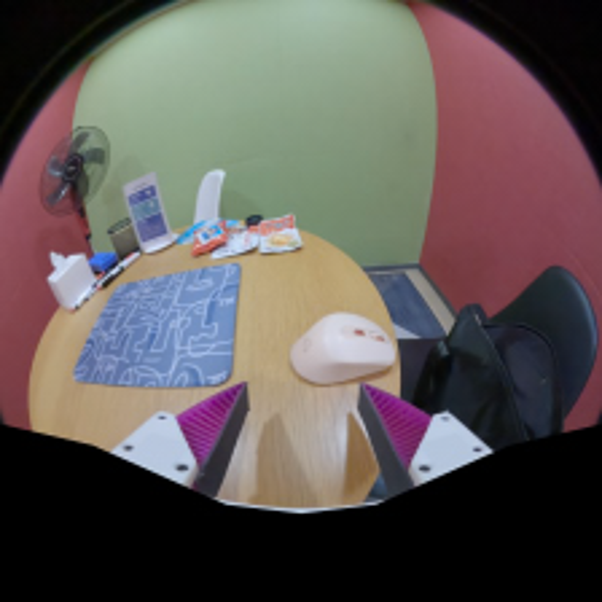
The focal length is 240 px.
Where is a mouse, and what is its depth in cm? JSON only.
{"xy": [339, 348], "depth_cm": 22.5}
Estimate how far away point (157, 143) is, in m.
0.88
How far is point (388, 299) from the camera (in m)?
1.41
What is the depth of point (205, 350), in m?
0.27
